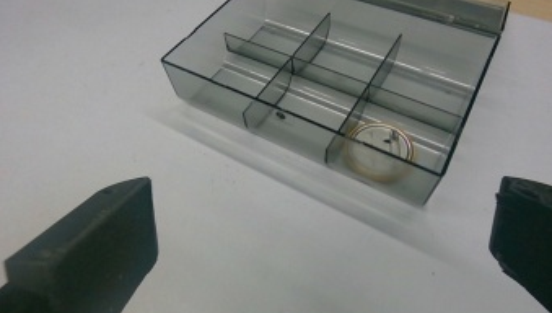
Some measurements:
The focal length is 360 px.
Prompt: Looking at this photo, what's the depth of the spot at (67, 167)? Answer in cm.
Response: 24.2 cm

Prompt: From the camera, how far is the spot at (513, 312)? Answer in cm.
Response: 17.0 cm

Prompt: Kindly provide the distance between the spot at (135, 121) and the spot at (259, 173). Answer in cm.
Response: 10.5 cm

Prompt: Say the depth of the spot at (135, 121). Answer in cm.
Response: 26.3 cm

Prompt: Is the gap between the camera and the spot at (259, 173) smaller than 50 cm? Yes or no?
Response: Yes

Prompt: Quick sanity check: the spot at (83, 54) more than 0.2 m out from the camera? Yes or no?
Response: Yes

